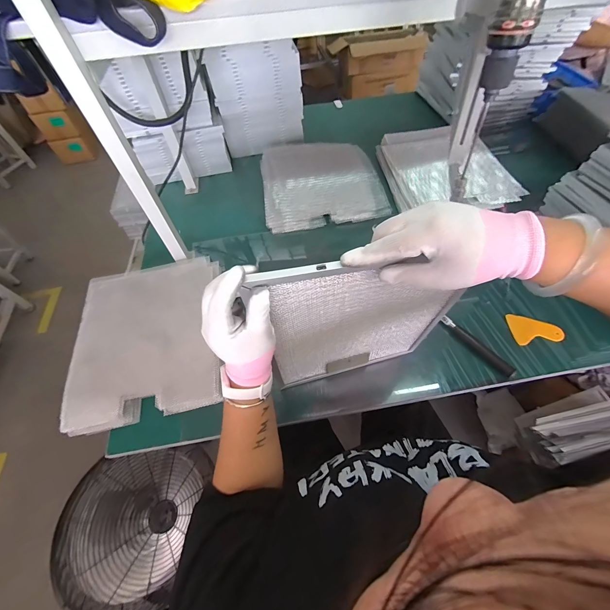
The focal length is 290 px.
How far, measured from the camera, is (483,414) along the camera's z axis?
1125 mm

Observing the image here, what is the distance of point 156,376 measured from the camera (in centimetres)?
55.4

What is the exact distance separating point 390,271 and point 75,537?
3.286 feet

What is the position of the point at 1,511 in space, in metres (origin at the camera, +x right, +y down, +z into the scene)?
(-1.235, 0.842, 1.186)

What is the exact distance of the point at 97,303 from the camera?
629mm

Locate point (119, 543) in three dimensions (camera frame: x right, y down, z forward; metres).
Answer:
(-0.487, 0.625, 0.760)

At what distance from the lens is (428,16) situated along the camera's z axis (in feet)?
1.414

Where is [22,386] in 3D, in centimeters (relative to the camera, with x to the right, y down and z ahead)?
(-135.5, 39.3, 140.4)

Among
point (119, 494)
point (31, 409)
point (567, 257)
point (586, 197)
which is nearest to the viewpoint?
point (567, 257)

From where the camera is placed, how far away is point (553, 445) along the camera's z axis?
0.629m

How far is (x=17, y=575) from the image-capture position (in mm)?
1145

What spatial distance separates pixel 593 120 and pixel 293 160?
848 millimetres

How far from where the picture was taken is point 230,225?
1.051m

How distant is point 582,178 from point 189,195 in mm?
1020

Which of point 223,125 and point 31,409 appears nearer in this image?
point 223,125

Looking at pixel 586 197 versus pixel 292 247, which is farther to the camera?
pixel 292 247

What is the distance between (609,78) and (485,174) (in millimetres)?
1043

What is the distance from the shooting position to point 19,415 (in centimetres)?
135.0

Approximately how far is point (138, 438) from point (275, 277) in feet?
1.536

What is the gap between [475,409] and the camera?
1.144m

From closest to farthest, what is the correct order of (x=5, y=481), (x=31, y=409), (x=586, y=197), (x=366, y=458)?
(x=366, y=458) < (x=586, y=197) < (x=5, y=481) < (x=31, y=409)

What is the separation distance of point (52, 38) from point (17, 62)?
0.701 ft

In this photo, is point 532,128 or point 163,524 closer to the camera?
point 163,524
